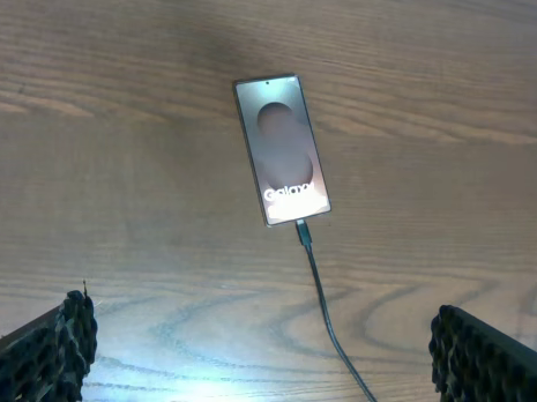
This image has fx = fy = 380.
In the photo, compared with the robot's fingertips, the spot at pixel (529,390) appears lower.
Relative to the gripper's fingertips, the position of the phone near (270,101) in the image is higher.
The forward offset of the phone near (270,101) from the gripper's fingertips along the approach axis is 35.5 centimetres.
